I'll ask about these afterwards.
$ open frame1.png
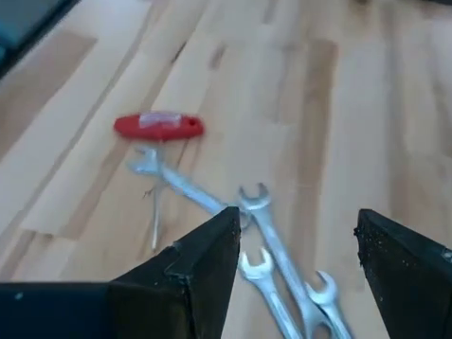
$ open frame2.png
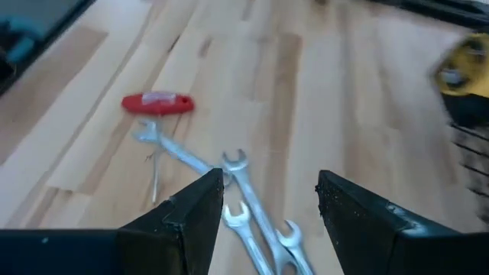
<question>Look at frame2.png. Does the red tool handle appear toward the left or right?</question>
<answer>left</answer>
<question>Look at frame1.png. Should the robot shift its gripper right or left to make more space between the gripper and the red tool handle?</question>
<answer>right</answer>
